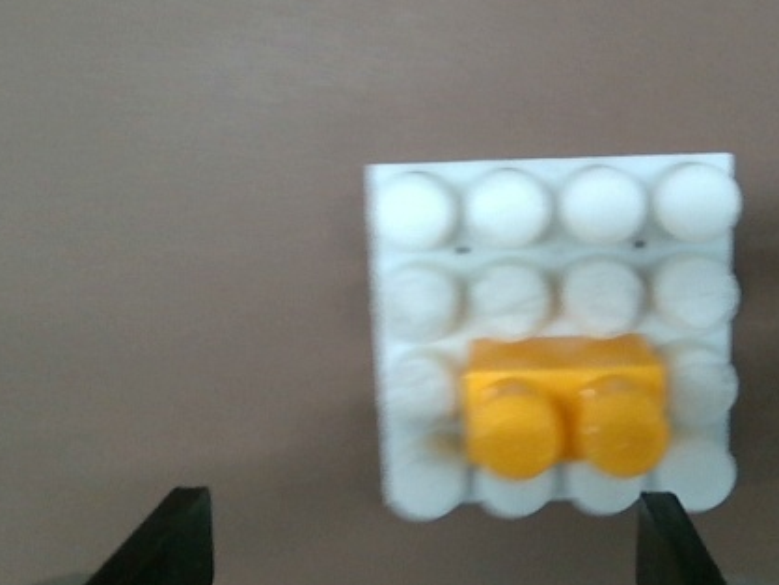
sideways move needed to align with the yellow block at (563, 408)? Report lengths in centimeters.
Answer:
Just about 3.8 centimeters right.
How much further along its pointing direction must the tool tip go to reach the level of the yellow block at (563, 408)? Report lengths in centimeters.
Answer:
Around 5.8 centimeters forward.
